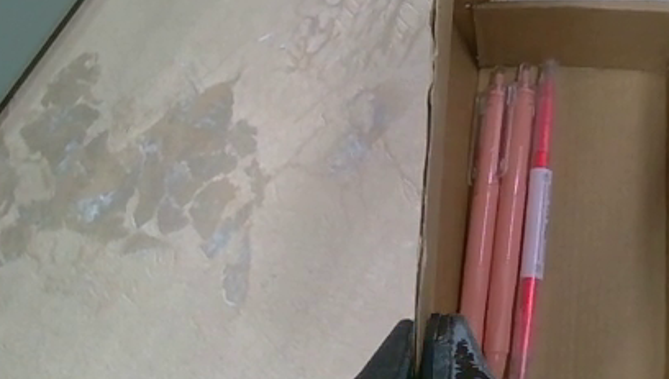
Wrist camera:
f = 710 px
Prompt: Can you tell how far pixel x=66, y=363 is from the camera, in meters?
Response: 0.357

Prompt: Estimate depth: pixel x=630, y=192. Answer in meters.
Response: 0.285

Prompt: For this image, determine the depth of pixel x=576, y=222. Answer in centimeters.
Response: 28.9

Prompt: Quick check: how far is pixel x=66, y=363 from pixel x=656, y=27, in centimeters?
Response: 30.8

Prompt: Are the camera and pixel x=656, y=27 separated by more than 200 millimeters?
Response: yep

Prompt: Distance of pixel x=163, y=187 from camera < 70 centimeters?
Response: yep

